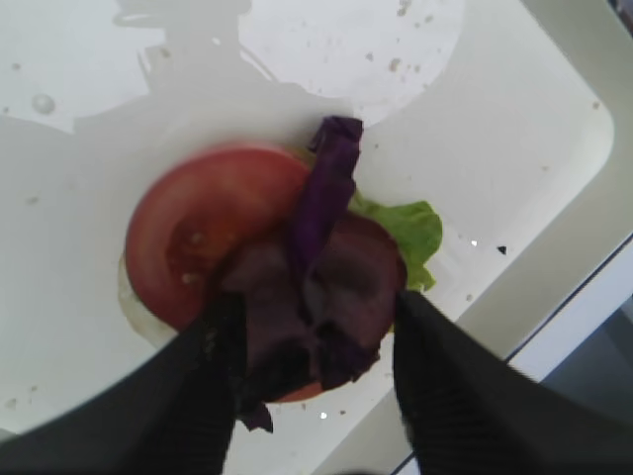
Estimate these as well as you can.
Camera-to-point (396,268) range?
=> 14.2cm.
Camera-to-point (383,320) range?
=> 14.8cm.
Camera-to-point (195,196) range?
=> 12.9cm.
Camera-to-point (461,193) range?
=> 18.2cm.
